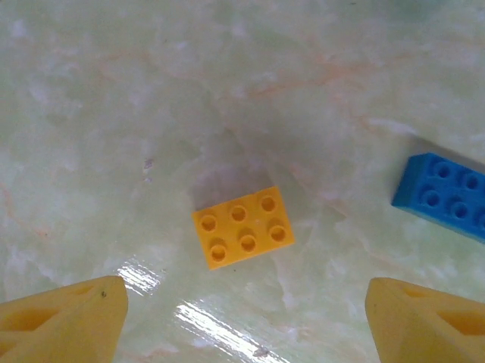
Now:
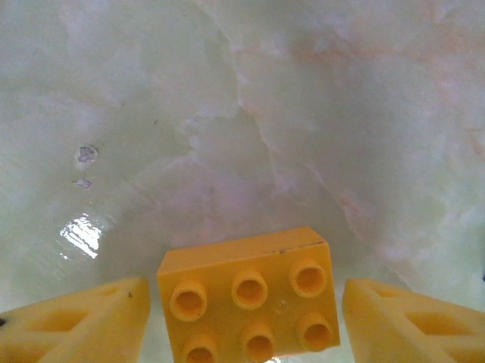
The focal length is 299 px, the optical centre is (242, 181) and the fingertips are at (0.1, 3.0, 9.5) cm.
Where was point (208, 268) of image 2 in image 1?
[216, 207]
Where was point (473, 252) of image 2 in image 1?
[379, 188]
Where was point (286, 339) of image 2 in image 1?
[263, 239]
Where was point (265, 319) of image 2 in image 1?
[249, 229]
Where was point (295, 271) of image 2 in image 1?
[260, 201]
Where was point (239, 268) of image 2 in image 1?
[232, 205]
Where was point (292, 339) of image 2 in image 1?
[266, 239]
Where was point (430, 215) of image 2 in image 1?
[346, 170]
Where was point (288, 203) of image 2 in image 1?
[259, 175]
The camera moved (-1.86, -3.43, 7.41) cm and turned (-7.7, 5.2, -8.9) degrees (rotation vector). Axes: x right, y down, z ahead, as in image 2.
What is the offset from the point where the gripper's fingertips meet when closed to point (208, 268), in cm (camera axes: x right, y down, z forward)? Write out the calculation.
Same point in image 1: (216, 207)
Lens distortion: small
Corrected for the turn = (216, 207) rotated by (7.7, -5.2, 8.9) degrees = (188, 160)
Disparity in y = 160 − 268 = -108 px
Pixels from centre = 160 − 181 = -21 px
Depth = (focal length × move down − pixels from centre × move ahead) ÷ disparity = (299 × (-3.43) − (-21) × 7.41) ÷ (-108) = (-1025.57 − (-155.61)) ÷ (-108) = -869.96 ÷ (-108) = 8.1 cm
Right of the camera = (x − centre x) × depth ÷ focal length = (208 − 242) × 8.1 ÷ 299 = -0.9 cm
Down from the camera = (y − centre y) × depth ÷ focal length = (268 − 181) × 8.1 ÷ 299 = 2.4 cm
Offset = (right, down, depth) − fingertips = (-0.9, 2.4, 8.1) − (0.1, 3.0, 9.5) = (-1.0, -0.6, -1.4) cm
Would the fingertips close on that exact spot? maybe
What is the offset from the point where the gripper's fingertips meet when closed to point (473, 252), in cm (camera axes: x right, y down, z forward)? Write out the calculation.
Same point in image 1: (379, 188)
Lens distortion: small
Corrected for the turn = (379, 188) rotated by (7.7, -5.2, 8.9) degrees = (348, 167)
Disparity in x = 348 − 473 = -125 px
Pixels from centre = 348 − 242 = 106 px
Depth = (focal length × move right − pixels from centre × move ahead) ÷ disparity = (299 × (-1.86) − 106 × 7.41) ÷ (-125) = (-556.14 − 785.46) ÷ (-125) = -1341.6 ÷ (-125) = 10.7 cm
Right of the camera = (x − centre x) × depth ÷ focal length = (473 − 242) × 10.7 ÷ 299 = 8.3 cm
Down from the camera = (y − centre y) × depth ÷ focal length = (252 − 181) × 10.7 ÷ 299 = 2.5 cm
Offset = (right, down, depth) − fingertips = (8.3, 2.5, 10.7) − (0.1, 3.0, 9.5) = (8.2, -0.5, 1.2) cm
Would the fingertips close on that exact spot? no
